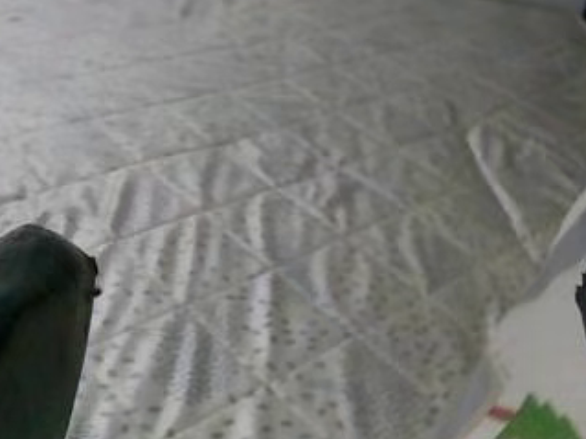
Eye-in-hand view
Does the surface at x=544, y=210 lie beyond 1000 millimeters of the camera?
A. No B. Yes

A.

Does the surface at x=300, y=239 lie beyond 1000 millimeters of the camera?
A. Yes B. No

B.

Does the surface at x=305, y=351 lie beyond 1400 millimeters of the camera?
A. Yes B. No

B.

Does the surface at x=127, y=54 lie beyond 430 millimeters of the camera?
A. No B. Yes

B.

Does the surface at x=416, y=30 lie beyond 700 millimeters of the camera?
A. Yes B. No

A.

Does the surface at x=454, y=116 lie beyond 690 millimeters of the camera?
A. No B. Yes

B.

